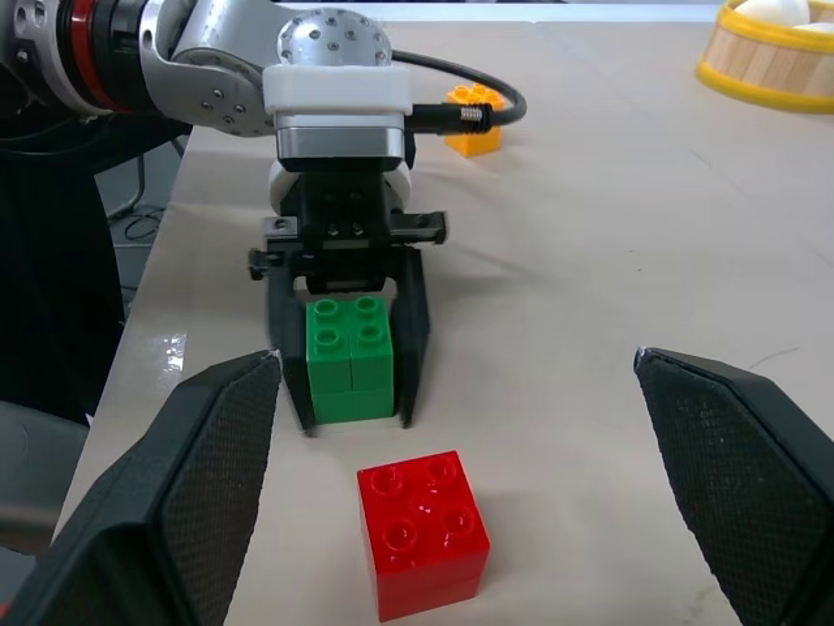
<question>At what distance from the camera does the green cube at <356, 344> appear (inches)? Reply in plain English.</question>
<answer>The green cube at <356, 344> is at a depth of 7.2 in.</answer>
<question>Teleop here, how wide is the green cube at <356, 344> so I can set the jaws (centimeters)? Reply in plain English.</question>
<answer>The real-world width of the green cube at <356, 344> is close to 3.1 cm.</answer>
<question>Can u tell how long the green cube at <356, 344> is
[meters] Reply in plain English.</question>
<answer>The object referred to as the green cube at <356, 344> is roughly 0.049 m long.</answer>
